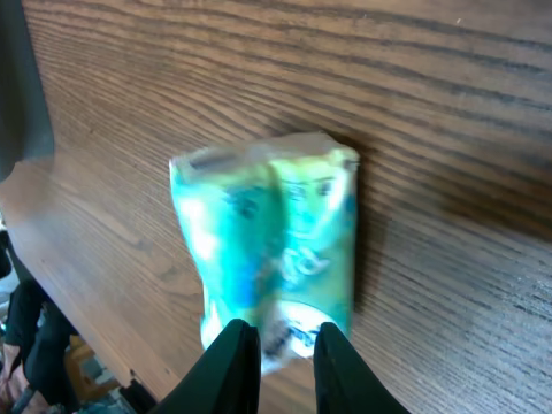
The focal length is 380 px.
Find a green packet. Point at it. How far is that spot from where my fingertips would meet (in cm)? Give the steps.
Where the fingertips would meet: at (279, 340), depth ≈ 9.5 cm
Green packet: at (265, 191), depth ≈ 10.8 cm
Ahead = object depth - fingertip depth = 10.8 - 9.5 = 1.3 cm
Right of the fingertips ≈ -0.4 cm
Down from the fingertips ≈ -3.8 cm
Total distance = √(ahead² + right² + down²) = √(1.3² + (-0.4)² + (-3.8)²) = 4.0 cm
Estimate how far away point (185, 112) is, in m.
0.172
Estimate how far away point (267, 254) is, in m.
0.116
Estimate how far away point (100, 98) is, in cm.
22.5
